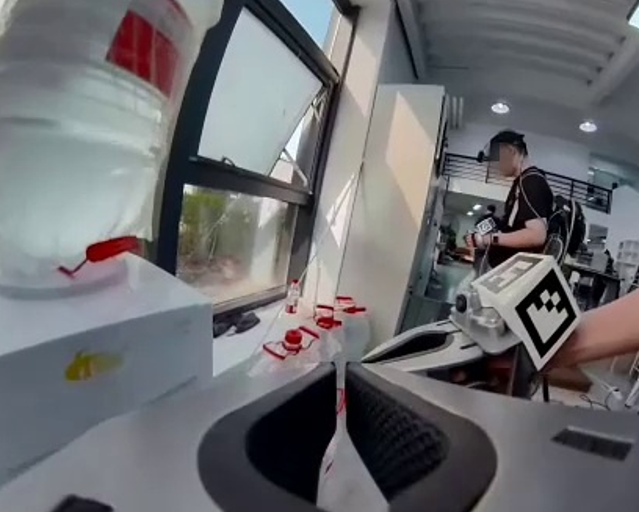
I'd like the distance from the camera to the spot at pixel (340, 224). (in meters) 1.46
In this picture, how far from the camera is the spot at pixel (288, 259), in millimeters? 1647
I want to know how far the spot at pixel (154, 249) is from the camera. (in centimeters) 74
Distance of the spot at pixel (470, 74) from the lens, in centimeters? 186
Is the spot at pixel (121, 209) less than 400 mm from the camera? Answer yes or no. yes
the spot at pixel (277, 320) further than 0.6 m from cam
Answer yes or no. yes
